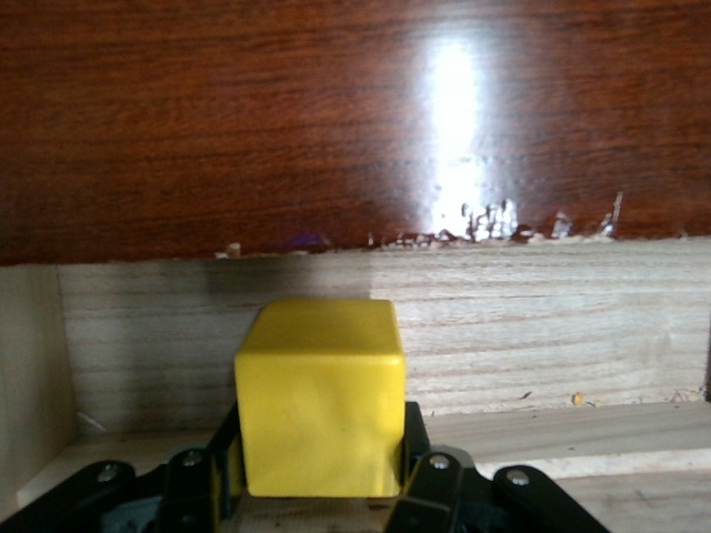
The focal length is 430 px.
- Point (x=30, y=23) closer than the yellow block at (x=320, y=396)? True or false?
- True.
- Point (x=672, y=332): how much farther than point (x=96, y=36)? Give it in mm. No need to be exact.
- The offset in depth of point (x=672, y=332) relative to point (x=96, y=36) is 111 millimeters.
- How much more depth does point (x=267, y=446) have than point (x=537, y=23)? Give it in mm. No need to be exact.
- The difference in camera distance, point (x=267, y=446) minus point (x=537, y=23), is 29 millimeters.
- Am I right that point (x=653, y=172) is closer to the camera than point (x=286, y=450), or not? True or false?
- True.
- I'd like to know the distance between the yellow block at (x=320, y=396) and point (x=653, y=172). Give it in mm. No need to be exact.
- The estimated distance from point (x=653, y=172) to the yellow block at (x=320, y=396) is 105 millimeters.
- How long would a straight line from point (x=30, y=23) to point (x=672, y=332) be? Give it in mm. No need to be exact.
- The straight-line distance between point (x=30, y=23) and point (x=672, y=332) is 261 millimeters.
